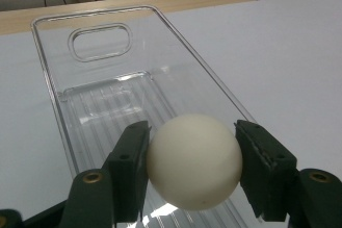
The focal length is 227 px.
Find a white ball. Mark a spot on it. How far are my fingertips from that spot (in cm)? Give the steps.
Where the fingertips would meet: pixel (189, 140), depth: about 11.4 cm
White ball: pixel (192, 159), depth: about 7.3 cm
Forward = object depth - fingertip depth = 7.3 - 11.4 = -4.1 cm
Right of the fingertips: about -0.2 cm
Down from the fingertips: about 0.4 cm
Total distance = sqrt(forward^2 + right^2 + down^2) = sqrt((-4.1)^2 + (-0.2)^2 + 0.4^2) = 4.1 cm
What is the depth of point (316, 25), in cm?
37.3
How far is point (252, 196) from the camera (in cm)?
8.1
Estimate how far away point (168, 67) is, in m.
0.26
